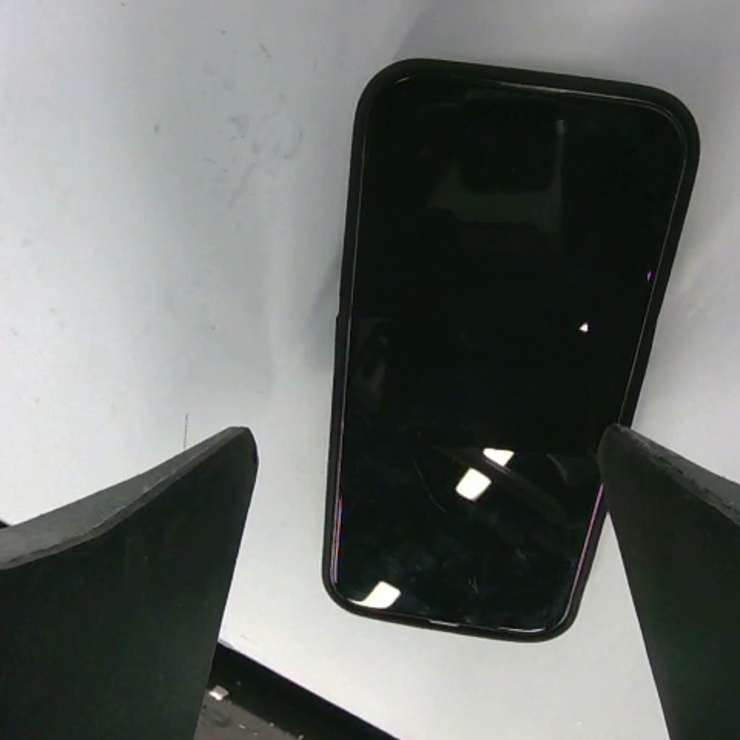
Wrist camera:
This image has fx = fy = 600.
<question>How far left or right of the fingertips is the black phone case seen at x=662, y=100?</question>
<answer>0.054 m right</answer>
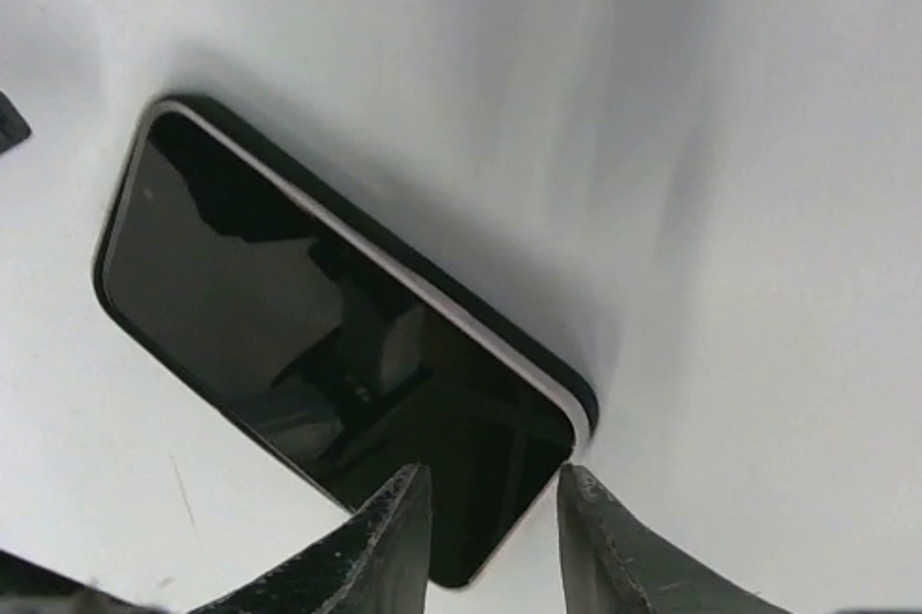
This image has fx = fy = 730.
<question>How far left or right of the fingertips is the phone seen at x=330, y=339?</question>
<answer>0.043 m left</answer>
